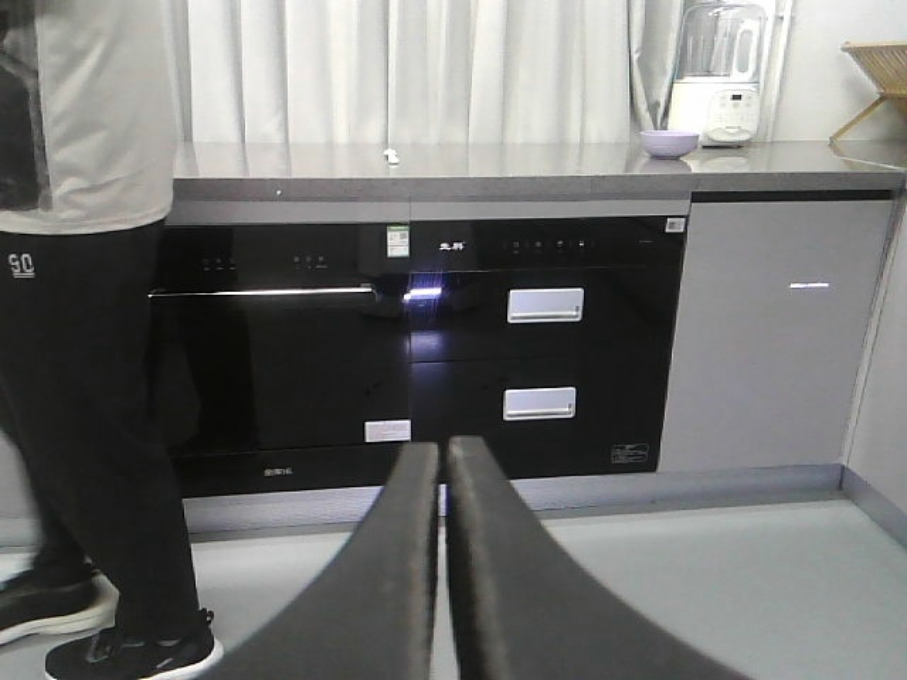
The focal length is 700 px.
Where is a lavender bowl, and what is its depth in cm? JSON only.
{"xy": [669, 142], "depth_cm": 160.1}
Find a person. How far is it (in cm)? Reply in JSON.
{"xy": [85, 284], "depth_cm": 93.2}
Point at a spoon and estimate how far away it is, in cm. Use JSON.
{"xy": [393, 155], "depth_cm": 166.6}
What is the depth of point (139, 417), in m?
1.046
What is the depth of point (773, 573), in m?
1.520
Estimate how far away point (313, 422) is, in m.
1.536
